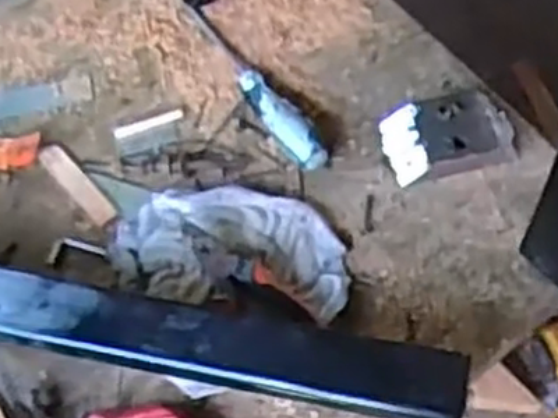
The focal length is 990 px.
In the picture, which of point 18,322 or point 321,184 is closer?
point 18,322

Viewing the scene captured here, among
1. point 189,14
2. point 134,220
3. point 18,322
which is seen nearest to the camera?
point 18,322

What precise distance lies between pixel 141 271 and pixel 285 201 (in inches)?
5.01

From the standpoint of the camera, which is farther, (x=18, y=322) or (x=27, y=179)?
(x=27, y=179)

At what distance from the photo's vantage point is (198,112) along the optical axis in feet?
2.81

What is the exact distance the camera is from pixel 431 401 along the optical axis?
0.67 meters

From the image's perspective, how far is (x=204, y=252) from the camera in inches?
29.79

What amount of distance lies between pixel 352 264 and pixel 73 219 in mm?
232

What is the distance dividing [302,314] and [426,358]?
11.0 cm

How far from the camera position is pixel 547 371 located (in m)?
1.22

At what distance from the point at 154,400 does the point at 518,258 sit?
0.997 feet

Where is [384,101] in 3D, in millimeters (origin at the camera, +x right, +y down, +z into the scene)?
(91, -93, 854)

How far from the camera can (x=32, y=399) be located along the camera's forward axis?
2.406 feet

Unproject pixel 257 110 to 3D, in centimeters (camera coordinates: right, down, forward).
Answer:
(-1.8, -8.3, 84.6)

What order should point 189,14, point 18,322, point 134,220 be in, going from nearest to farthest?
point 18,322 < point 134,220 < point 189,14

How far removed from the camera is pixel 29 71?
2.902ft

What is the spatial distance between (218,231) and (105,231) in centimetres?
9.2

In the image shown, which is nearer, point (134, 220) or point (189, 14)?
point (134, 220)

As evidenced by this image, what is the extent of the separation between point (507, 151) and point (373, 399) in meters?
0.26

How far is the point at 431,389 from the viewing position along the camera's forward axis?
67.2cm

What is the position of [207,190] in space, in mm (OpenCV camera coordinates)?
(-58, -15, 815)

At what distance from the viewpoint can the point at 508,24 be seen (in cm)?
155.6

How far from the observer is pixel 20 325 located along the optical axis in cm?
72.0
